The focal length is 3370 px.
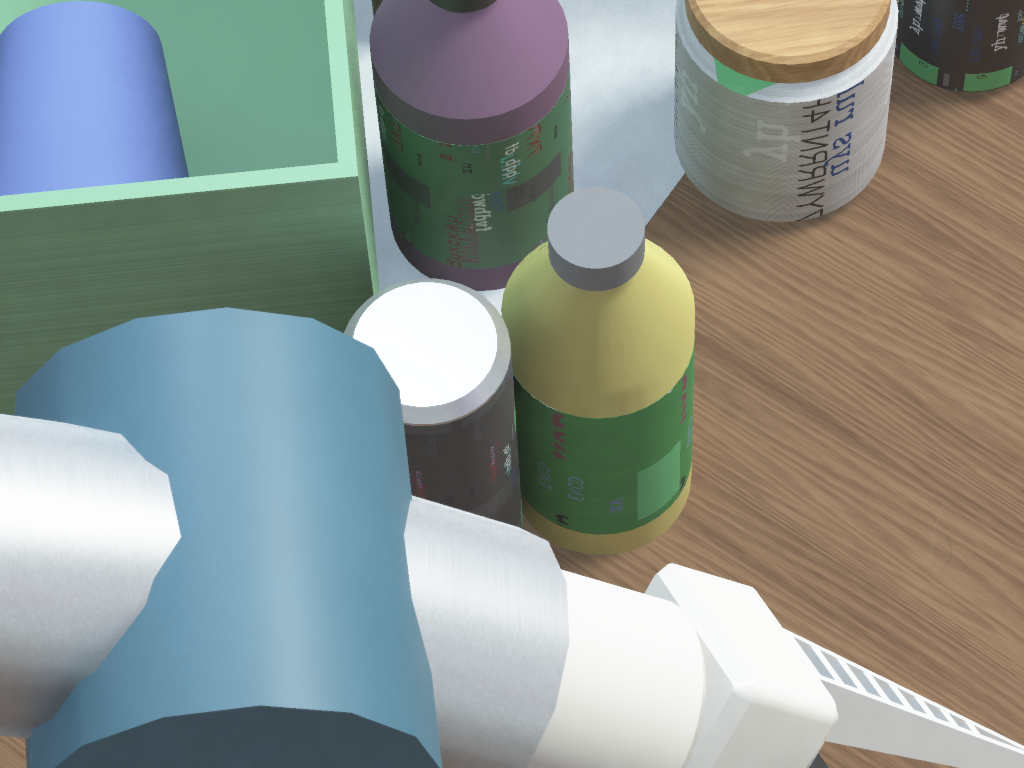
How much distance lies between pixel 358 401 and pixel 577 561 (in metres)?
0.43

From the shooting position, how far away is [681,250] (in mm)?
1218

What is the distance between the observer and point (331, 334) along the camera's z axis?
740mm

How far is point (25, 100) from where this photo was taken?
3.829ft

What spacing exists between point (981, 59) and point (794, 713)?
0.50 metres

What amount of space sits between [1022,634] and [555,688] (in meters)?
0.42

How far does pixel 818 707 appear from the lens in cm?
77.8

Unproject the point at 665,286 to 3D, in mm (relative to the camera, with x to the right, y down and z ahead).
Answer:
(48, -31, 1062)

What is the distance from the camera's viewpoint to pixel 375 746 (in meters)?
0.70

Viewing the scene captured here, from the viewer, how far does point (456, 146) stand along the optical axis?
3.718 ft

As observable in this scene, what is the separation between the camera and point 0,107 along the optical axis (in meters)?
1.18

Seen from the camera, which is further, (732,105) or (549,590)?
(732,105)

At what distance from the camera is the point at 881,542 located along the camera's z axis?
1.16m

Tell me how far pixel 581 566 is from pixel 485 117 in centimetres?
15.8

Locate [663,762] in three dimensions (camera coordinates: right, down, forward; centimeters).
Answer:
(3.5, 8.7, 77.1)

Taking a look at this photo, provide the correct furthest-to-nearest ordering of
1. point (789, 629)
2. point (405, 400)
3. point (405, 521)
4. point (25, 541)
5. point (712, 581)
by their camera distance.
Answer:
1. point (789, 629)
2. point (405, 400)
3. point (712, 581)
4. point (405, 521)
5. point (25, 541)

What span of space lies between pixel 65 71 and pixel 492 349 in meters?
0.22

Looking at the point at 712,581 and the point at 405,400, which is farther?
the point at 405,400

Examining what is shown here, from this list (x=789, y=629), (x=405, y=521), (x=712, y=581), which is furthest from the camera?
(x=789, y=629)

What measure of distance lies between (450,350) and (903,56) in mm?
282

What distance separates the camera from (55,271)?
1.06 metres

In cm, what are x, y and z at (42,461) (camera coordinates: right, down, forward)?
(-9.6, 1.6, 69.3)
